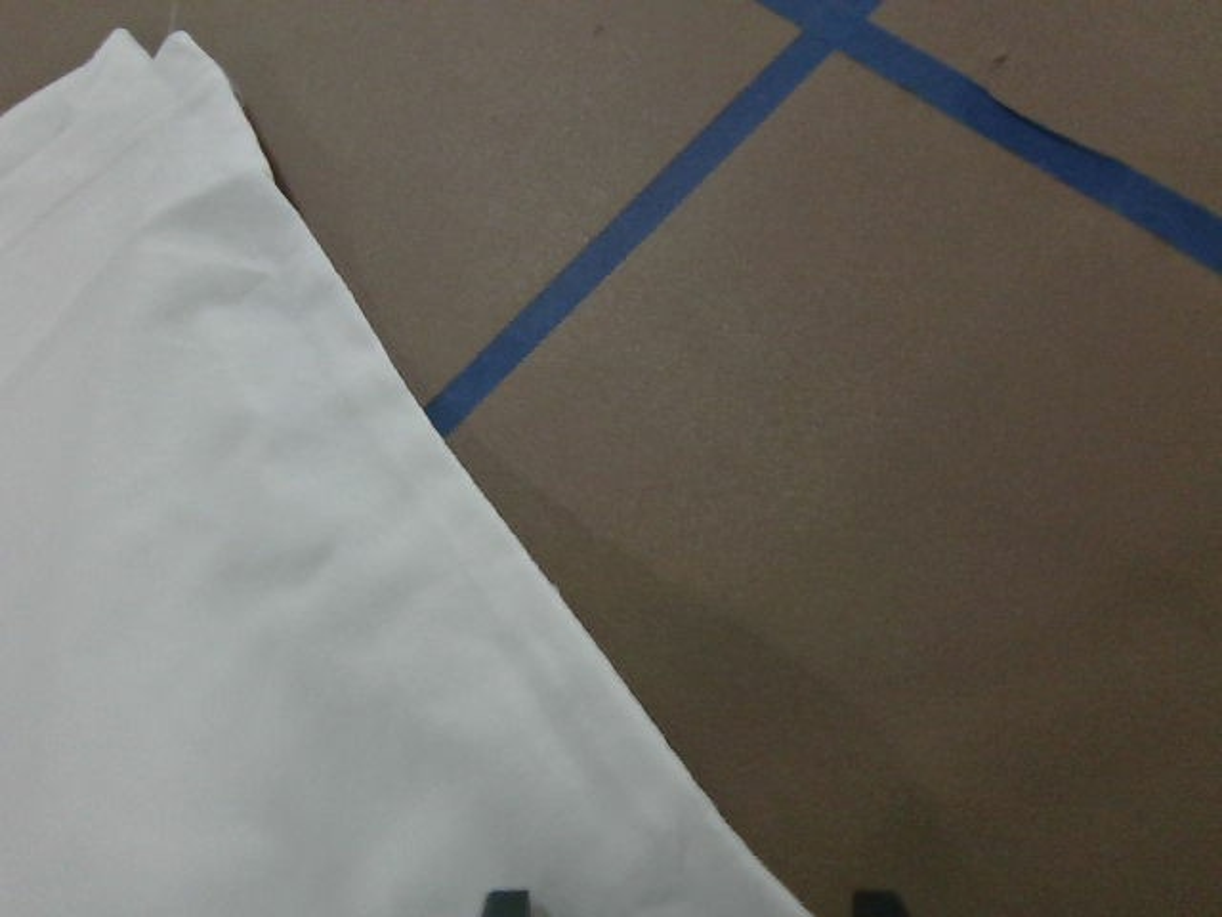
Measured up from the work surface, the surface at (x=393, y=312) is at 0 centimetres.
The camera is 17 centimetres above the work surface.
